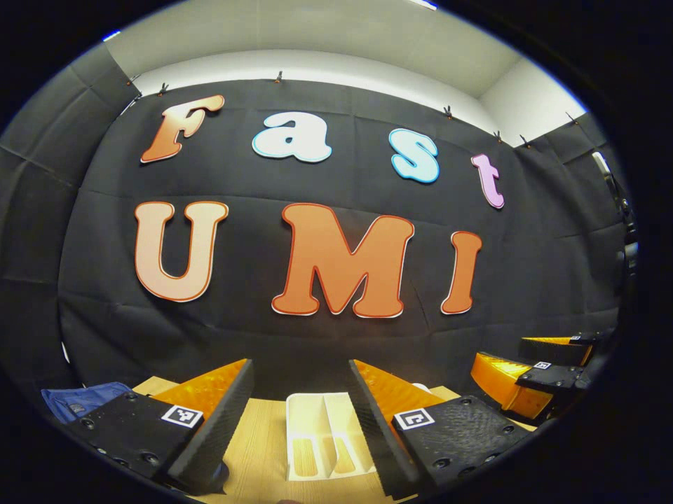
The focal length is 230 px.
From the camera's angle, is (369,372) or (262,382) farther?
(262,382)

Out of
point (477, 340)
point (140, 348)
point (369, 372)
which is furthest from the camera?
point (477, 340)

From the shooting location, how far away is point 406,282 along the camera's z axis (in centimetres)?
60.9

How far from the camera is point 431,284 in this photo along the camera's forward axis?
0.616 meters

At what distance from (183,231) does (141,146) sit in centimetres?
45.6

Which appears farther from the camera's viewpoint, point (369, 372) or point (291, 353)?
point (291, 353)

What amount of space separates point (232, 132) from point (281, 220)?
0.370 m

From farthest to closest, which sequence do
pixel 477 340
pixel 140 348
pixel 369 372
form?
pixel 477 340 > pixel 140 348 > pixel 369 372

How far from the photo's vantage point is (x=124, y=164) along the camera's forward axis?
463mm

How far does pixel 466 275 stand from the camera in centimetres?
64.0

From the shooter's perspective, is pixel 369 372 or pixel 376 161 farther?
pixel 376 161

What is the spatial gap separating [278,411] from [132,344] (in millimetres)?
553

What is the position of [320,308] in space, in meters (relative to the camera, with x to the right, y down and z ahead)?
(-0.038, 0.166, 0.564)

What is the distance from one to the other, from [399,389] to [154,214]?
70.5 cm

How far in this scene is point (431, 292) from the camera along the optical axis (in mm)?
616

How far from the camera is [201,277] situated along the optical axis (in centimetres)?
50.5

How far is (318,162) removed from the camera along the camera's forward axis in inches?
23.00

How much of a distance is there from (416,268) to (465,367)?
504 millimetres

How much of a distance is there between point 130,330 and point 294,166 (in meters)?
0.789

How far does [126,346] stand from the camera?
43.8 centimetres

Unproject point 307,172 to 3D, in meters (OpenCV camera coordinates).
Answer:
(-0.073, -0.247, 0.574)

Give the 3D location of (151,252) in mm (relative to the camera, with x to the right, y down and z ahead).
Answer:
(-519, -3, 477)

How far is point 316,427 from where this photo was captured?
0.388 meters
